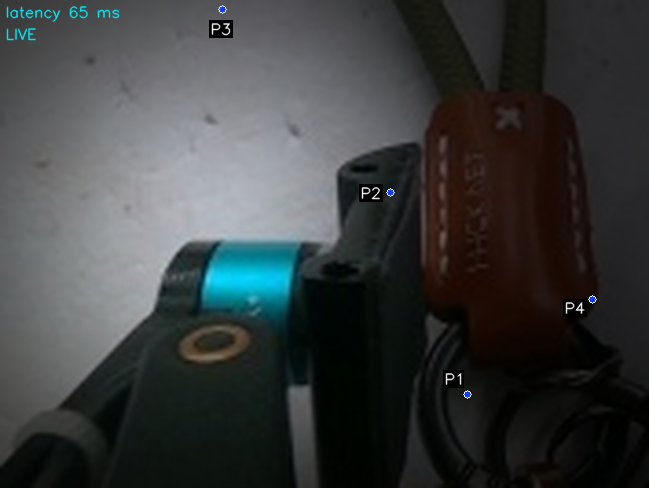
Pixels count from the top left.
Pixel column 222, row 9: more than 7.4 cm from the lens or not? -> yes
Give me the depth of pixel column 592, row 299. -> around 10.4 cm
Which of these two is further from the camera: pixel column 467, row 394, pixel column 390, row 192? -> pixel column 467, row 394
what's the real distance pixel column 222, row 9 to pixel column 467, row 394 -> around 7.9 cm
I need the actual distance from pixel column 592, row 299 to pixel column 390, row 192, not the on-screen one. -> around 3.6 cm
